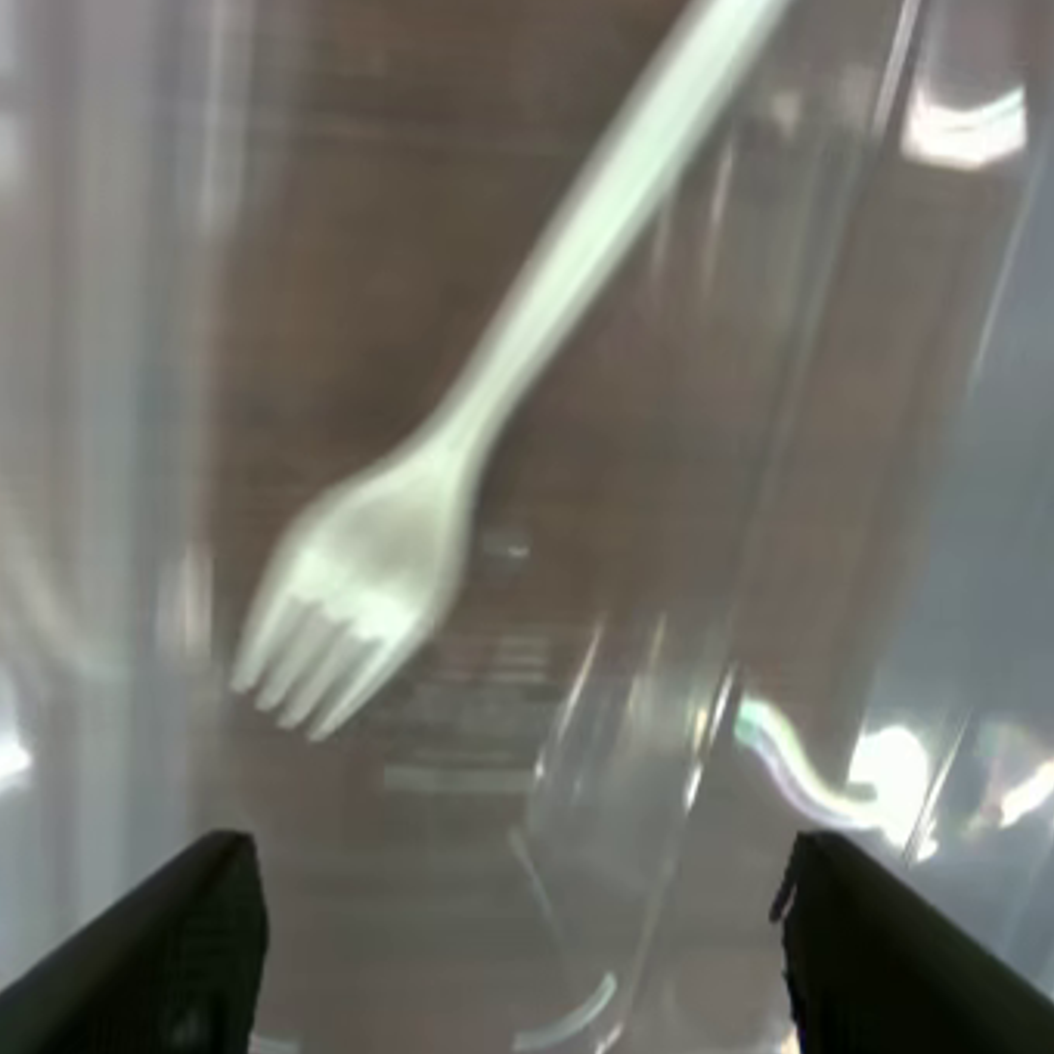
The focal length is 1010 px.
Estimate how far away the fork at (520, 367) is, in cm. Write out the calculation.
Actual size ≈ 14.7 cm
Endpoints: (260, 709), (734, 88)
Size in the image = √((734 − 260)² + (709 − 88)²) = 781 px
Depth = focal length × actual size ÷ size in the image = 1010 × 14.7 ÷ 781 = 19.0 cm
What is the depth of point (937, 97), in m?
0.178
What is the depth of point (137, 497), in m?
0.183
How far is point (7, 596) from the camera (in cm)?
18.6
